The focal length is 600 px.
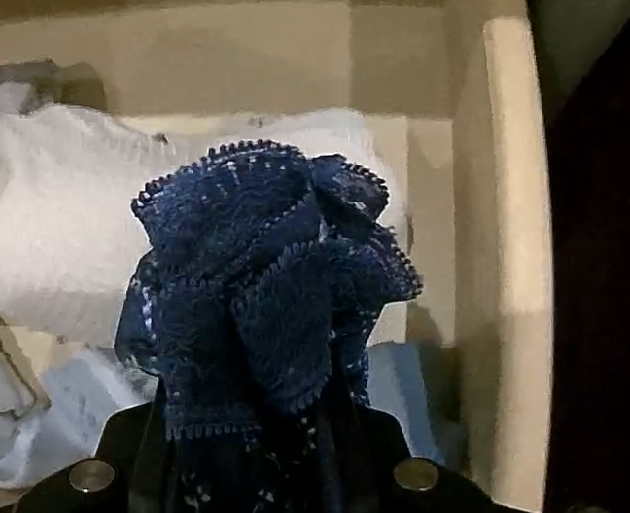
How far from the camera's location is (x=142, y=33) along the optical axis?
25.2 cm

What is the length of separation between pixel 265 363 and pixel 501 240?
0.297 feet

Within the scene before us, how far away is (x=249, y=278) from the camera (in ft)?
0.31

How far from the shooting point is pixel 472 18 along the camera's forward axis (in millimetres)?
185

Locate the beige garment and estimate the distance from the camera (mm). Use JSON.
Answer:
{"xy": [60, 220], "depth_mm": 146}

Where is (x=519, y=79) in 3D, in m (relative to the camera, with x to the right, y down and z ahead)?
(0.061, -0.050, 0.163)

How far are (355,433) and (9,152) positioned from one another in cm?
12.5

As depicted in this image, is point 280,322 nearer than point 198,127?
Yes

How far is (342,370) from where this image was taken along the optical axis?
0.353 ft

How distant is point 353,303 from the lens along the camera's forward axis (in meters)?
0.11

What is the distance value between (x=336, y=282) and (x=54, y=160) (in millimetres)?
96

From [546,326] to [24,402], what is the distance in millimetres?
186

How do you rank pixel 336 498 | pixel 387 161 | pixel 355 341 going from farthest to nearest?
1. pixel 387 161
2. pixel 355 341
3. pixel 336 498

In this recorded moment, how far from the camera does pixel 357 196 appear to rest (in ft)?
0.37

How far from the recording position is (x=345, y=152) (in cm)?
19.2

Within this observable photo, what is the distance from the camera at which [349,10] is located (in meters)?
0.25

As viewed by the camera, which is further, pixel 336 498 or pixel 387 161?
pixel 387 161

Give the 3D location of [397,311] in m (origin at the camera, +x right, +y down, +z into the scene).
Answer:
(0.031, 0.021, 0.226)
